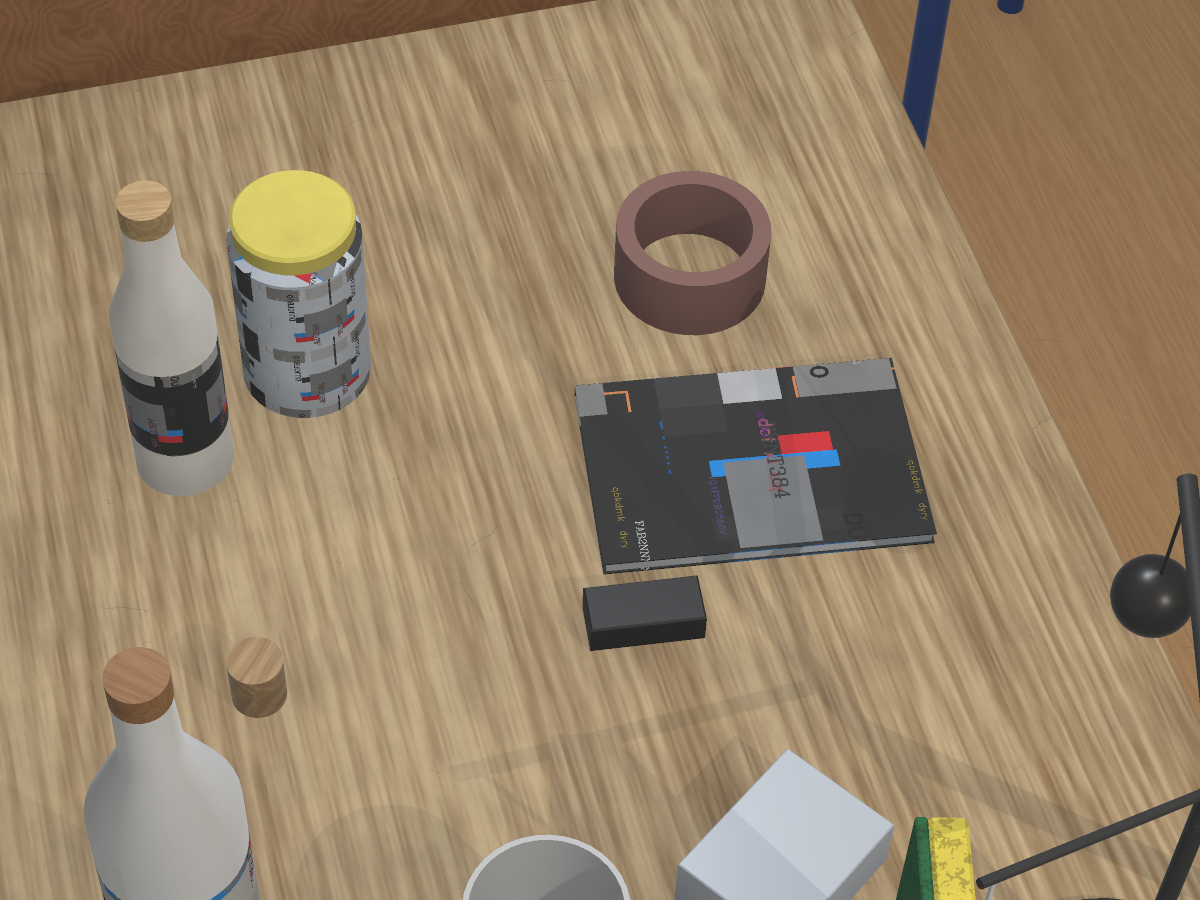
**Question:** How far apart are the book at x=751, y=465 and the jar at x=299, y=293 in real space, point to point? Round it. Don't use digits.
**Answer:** thirty centimetres

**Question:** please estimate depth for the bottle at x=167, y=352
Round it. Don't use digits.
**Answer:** one hundred fifty-one centimetres

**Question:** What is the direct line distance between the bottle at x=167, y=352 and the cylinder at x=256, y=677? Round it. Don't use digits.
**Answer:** nineteen centimetres

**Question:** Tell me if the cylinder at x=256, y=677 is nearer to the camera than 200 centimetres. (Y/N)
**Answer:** Y

